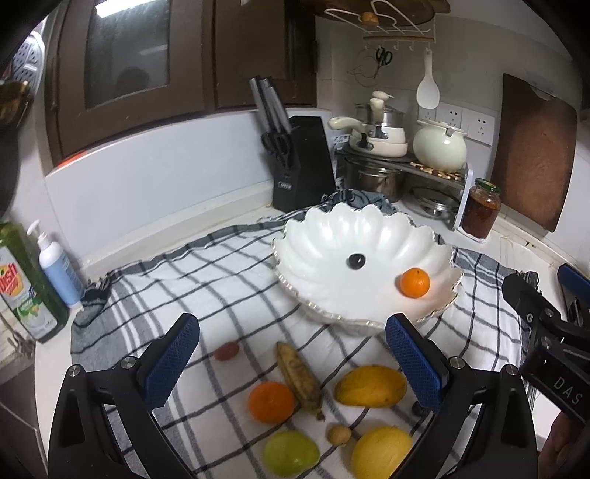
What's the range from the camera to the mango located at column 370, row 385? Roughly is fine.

18 cm

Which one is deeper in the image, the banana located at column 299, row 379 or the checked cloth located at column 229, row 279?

the checked cloth

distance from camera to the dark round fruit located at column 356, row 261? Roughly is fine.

36 cm

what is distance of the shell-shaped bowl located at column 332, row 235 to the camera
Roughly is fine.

42 cm

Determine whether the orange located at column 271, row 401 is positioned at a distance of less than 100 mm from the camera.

no

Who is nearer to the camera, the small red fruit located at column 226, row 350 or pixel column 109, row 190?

the small red fruit located at column 226, row 350

